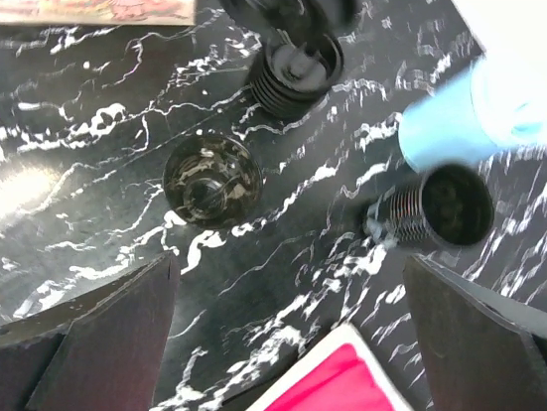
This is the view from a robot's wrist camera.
closer to camera (the surface at [113, 291] vs the surface at [37, 22]): The surface at [113, 291]
farther object (the surface at [113, 376] | the surface at [314, 271]): The surface at [314, 271]
the surface at [288, 164] distance to camera: 0.471 m
less depth (the surface at [407, 372] vs the surface at [93, 303]): The surface at [93, 303]
line length the surface at [37, 22] to the surface at [407, 372]: 0.576 m
